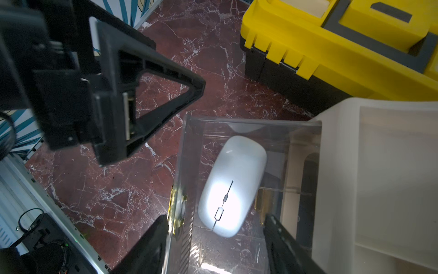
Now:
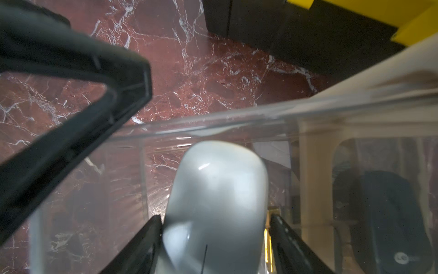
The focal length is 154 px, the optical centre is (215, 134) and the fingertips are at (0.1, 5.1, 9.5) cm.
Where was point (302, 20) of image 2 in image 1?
[305, 84]
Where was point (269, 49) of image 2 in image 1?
[286, 95]
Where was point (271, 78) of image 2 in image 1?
[285, 115]
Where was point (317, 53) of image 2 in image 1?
[320, 105]
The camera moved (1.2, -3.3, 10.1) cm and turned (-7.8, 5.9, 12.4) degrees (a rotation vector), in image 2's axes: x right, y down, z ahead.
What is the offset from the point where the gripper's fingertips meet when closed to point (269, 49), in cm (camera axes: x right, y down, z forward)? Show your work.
Same point in image 1: (286, 95)
Lens distortion: small, but non-square pixels can throw off triangulation
Estimated depth ≈ 25.6 cm
Right of the camera ≈ 9.1 cm
Down from the camera ≈ -13.2 cm
From the fingertips = (right, down, depth) - fingertips = (9.1, -13.2, 25.6) - (0.1, 5.1, 9.5) = (9.0, -18.3, 16.1) cm
If I closed now, would that point be between the fingertips? no
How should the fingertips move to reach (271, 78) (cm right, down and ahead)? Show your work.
Same point in image 1: (285, 115)
Lens distortion: small
Corrected for the turn = (285, 115) rotated by (7.8, -5.9, -12.4) degrees = (261, 82)
Disparity in x = 261 - 271 = -10 px
Pixels from centre = 261 - 215 = 46 px
Depth = (focal length × move right - pixels from centre × move ahead) / disparity = (154 × 1.2 - 46 × 10.1) / (-10) = (184.8 - 464.6) / (-10) = -279.8 / (-10) = 28.0 cm
Right of the camera ≈ 10.3 cm
Down from the camera ≈ -9.5 cm
From the fingertips = (right, down, depth) - fingertips = (10.3, -9.5, 28.0) - (0.1, 5.1, 9.5) = (10.2, -14.6, 18.5) cm
If I closed now, would that point be between the fingertips? no
